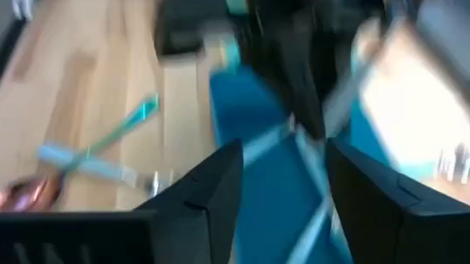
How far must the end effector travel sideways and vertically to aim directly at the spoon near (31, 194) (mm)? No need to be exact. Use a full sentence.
The sideways and vertical offset from the gripper's axis to the spoon near (31, 194) is 217 mm to the left and 103 mm down.
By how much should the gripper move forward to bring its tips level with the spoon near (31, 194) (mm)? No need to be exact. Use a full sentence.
Ignoring sideways offset, the spoon near (31, 194) is ahead of the fingertips along the gripper's pointing direction by 109 mm.
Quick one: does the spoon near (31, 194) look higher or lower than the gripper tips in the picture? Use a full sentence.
In the picture, the spoon near (31, 194) appears lower than the gripper tips.
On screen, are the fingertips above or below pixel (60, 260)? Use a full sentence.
In the 2D image, the fingertips are above pixel (60, 260).
